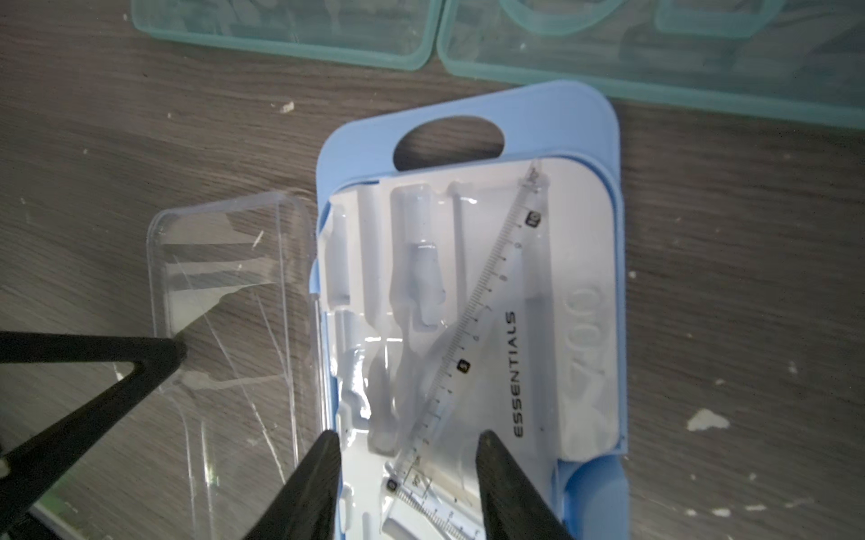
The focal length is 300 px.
Figure out whether the blue case at (x=554, y=119) lies left or right of the hand.
(A) left (B) right
Answer: B
Sideways and up-down adjustment to point the claw at the ruler?
(A) left 0.5 cm, down 2.4 cm (B) left 0.5 cm, up 2.4 cm
Answer: A
At what distance from the camera does the ruler appear?
(A) 78.0 cm (B) 10.9 cm (C) 40.5 cm (D) 21.0 cm
Answer: B
The blue case at (x=554, y=119) — how far ahead of the fingertips along the approach axis?
(A) 1.8 cm (B) 3.7 cm
Answer: B
